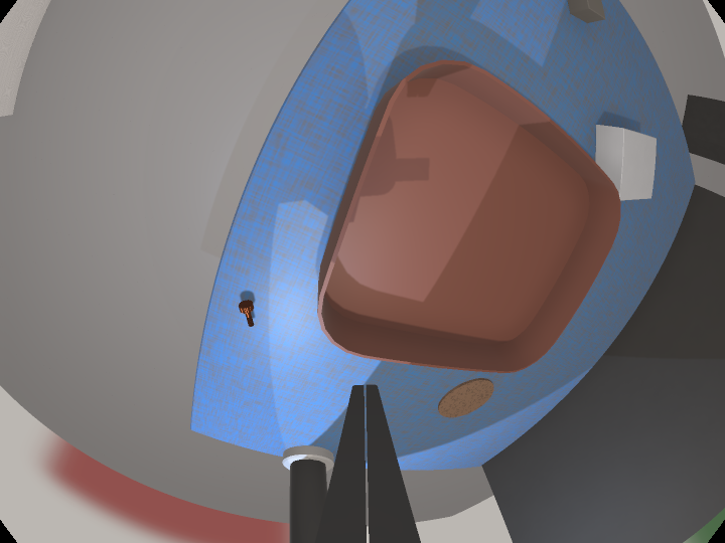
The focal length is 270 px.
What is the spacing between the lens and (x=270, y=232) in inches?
8.60

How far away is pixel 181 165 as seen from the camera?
0.705m

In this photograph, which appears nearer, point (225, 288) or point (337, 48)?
point (337, 48)

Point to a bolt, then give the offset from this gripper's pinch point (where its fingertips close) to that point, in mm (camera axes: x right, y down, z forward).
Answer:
[247, 309], offset (-107, -21, 113)

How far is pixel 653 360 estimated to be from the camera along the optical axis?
0.305 meters

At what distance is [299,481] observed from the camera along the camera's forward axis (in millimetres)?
331

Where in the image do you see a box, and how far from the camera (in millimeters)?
(626, 160), 176 millimeters

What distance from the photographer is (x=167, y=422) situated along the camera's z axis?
130.0 centimetres

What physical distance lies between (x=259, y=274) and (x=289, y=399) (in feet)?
0.601

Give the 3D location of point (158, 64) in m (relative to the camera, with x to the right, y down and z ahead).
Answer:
(-0.663, -0.673, 0.526)

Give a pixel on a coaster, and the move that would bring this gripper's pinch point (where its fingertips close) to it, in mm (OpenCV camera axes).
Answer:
(465, 397), offset (153, 134, 239)

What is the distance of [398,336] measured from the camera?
26.7cm

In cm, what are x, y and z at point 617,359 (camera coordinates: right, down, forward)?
(55.5, 19.2, 38.8)

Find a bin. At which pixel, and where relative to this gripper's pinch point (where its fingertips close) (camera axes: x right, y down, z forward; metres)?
[463, 228], offset (0.091, -0.094, 0.114)

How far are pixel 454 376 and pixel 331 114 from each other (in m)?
0.336

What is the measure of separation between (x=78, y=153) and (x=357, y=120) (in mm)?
1222

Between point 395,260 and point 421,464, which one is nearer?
point 395,260

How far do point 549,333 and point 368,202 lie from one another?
0.871ft

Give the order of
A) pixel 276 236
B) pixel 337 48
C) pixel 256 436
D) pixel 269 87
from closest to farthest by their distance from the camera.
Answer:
pixel 337 48
pixel 276 236
pixel 256 436
pixel 269 87

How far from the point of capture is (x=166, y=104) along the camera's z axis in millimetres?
600

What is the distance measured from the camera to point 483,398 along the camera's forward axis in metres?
0.371
